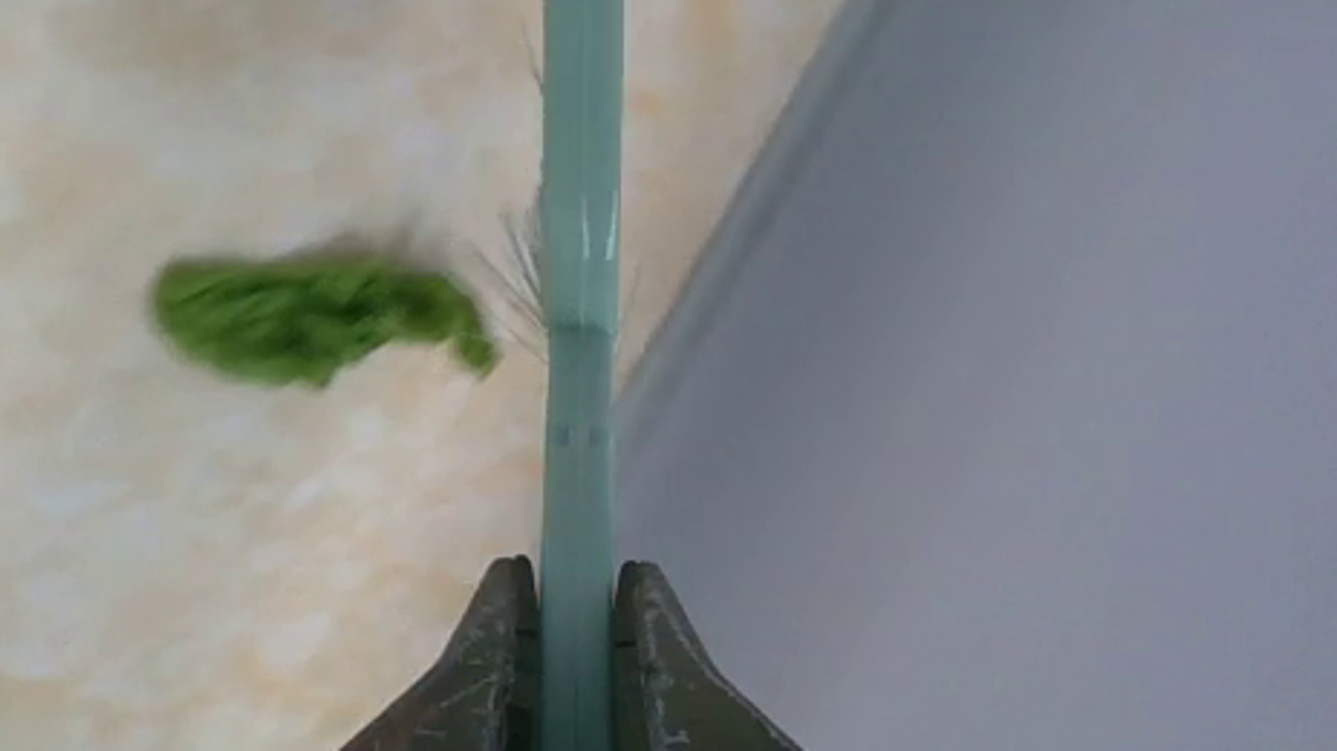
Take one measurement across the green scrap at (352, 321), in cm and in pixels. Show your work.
Actual size: about 9.3 cm
Endpoints: (160, 324), (483, 319)
Apparent size = sqrt((483 - 160)^2 + (324 - 319)^2) = 323 px
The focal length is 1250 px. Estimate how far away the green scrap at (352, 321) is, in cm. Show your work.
Distance = focal length * actual size / apparent size = 1250 * 9.3 / 323 = 36.0 cm
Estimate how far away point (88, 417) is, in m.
0.335
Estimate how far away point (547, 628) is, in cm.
11.9
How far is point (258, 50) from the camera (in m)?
0.321
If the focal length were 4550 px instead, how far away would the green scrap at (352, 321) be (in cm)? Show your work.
Distance = focal length * actual size / apparent size = 4550 * 9.3 / 323 = 131.0 cm
